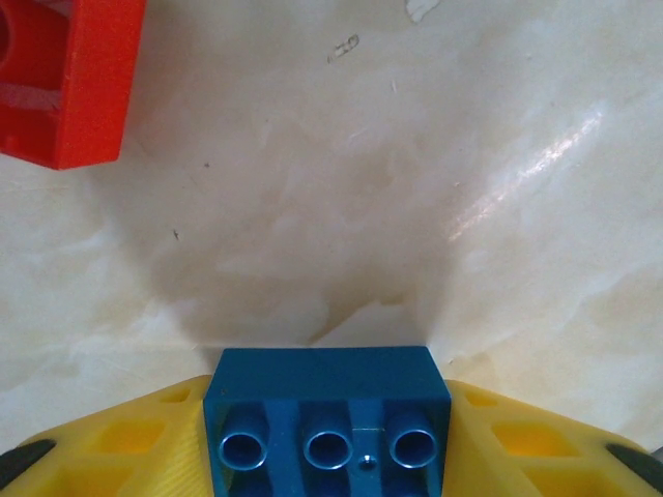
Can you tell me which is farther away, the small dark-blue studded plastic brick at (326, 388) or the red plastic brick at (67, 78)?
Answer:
The small dark-blue studded plastic brick
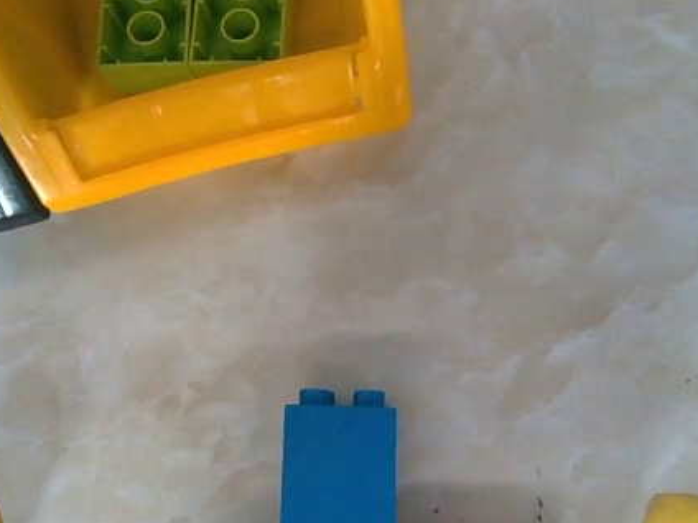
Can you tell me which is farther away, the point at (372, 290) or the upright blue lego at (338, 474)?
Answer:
The point at (372, 290)
